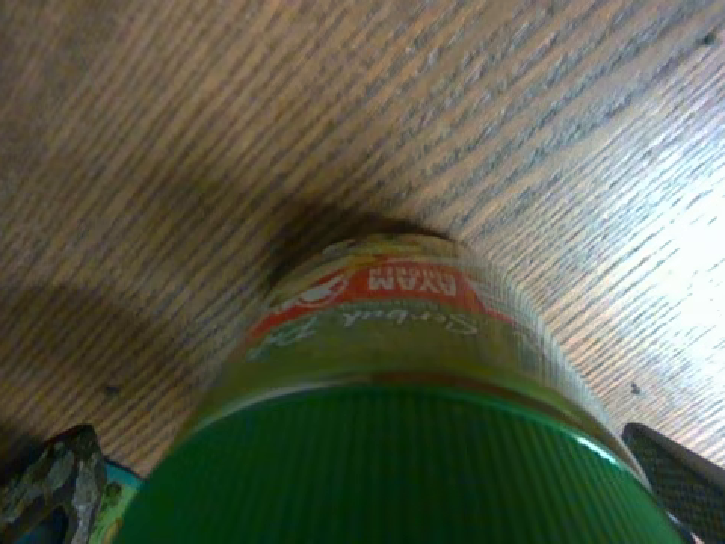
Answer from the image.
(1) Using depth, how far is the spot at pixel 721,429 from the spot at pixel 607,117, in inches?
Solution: About 3.2 in.
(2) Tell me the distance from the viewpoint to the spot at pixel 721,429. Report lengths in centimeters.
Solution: About 11.7 cm.
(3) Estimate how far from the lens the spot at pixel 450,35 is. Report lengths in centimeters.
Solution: About 9.3 cm.
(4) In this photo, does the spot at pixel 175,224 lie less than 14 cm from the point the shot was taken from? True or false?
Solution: True.
